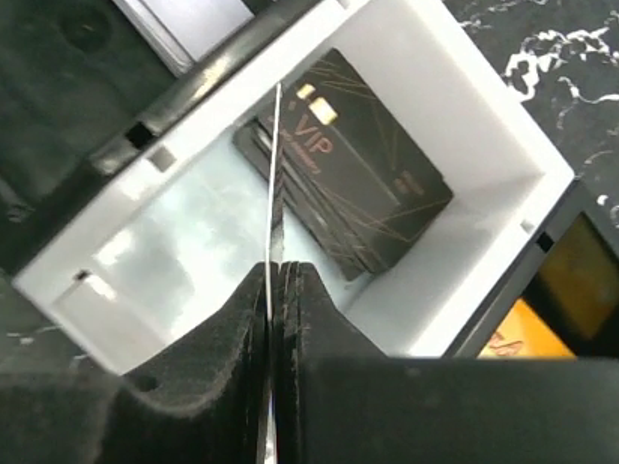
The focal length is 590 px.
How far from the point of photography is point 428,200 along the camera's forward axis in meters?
0.284

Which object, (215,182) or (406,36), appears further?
(215,182)

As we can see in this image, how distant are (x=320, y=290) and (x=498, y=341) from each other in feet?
0.685

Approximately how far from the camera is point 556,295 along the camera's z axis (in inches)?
11.79

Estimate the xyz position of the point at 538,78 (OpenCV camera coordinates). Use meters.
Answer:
(0.135, -0.091, 0.344)

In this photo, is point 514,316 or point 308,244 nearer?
point 308,244

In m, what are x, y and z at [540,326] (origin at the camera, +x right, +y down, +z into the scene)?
(0.120, 0.049, 0.309)

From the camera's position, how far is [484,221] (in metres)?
0.245

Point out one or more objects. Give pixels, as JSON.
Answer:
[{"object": "thin credit card", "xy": [274, 200]}]

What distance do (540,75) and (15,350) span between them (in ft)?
1.012

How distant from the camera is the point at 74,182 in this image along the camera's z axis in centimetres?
18.2

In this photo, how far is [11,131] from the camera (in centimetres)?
23.5

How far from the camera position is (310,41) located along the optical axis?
7.94 inches

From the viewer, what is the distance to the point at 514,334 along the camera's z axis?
0.305 m

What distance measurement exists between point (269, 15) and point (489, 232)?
11.9 cm

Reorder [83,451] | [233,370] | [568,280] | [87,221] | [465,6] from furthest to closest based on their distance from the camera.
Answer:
1. [465,6]
2. [568,280]
3. [87,221]
4. [233,370]
5. [83,451]

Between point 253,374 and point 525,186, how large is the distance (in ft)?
0.590

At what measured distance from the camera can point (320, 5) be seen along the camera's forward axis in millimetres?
204
